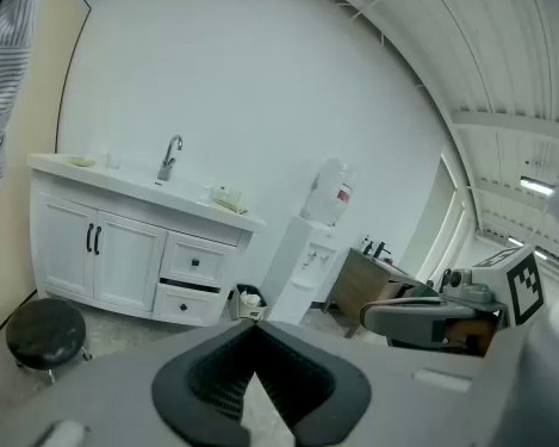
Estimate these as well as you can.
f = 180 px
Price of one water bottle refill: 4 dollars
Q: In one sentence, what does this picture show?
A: It shows a wide-angle, tilted view of a room with a white cabinet along a pale wall, a water dispenser, a stool and robotic equipment, with a dark gripper in the foreground.
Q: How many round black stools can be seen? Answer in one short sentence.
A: There is one round black stool.
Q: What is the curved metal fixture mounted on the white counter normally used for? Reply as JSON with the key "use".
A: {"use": "dispensing water"}
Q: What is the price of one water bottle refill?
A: 4 dollars
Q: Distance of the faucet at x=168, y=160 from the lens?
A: 880 mm
